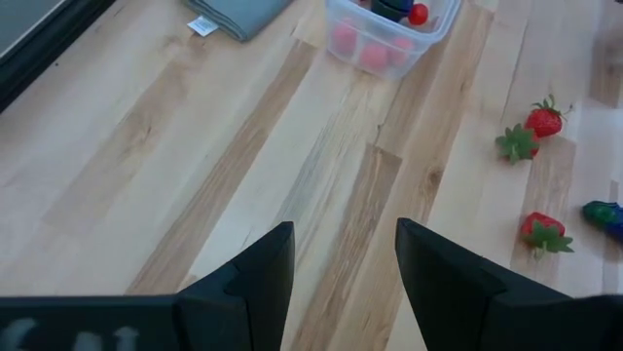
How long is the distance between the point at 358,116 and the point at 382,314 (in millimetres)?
193

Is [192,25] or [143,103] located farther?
[192,25]

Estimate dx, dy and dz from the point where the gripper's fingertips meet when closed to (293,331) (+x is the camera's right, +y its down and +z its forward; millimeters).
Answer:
(-27, 105, 145)

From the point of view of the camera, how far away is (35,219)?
259 millimetres

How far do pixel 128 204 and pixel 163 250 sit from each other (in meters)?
0.052

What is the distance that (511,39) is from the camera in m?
0.401

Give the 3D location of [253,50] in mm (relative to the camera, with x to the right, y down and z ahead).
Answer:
(-67, -142, 346)

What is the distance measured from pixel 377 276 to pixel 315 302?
5.9cm

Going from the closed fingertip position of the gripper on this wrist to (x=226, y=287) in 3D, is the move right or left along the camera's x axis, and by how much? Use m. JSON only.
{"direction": "left", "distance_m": 0.027}

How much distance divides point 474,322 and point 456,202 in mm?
274

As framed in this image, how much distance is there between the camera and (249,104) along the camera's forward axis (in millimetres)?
322

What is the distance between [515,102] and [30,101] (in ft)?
1.666

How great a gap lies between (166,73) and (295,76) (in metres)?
0.132

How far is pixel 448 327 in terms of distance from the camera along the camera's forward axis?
0.072m

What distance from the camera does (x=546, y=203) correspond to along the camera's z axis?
1.066 ft

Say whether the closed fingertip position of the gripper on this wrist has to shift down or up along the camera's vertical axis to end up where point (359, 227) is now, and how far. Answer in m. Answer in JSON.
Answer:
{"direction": "down", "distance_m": 0.026}

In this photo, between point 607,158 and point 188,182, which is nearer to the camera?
point 188,182

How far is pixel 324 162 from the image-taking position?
12.20 inches

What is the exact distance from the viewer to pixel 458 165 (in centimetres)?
32.8

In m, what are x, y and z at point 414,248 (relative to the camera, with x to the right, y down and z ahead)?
(0.028, 0.019, 0.088)

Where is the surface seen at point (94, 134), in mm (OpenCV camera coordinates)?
(-205, -42, 291)

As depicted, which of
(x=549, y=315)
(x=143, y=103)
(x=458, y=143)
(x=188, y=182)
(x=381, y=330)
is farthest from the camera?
(x=458, y=143)

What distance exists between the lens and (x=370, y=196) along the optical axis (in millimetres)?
304

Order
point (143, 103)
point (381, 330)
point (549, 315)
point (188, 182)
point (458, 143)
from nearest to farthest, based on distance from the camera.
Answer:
1. point (549, 315)
2. point (381, 330)
3. point (188, 182)
4. point (143, 103)
5. point (458, 143)

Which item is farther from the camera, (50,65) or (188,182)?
(50,65)

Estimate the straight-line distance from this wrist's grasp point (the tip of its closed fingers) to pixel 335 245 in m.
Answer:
0.178

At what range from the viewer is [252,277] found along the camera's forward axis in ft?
0.216
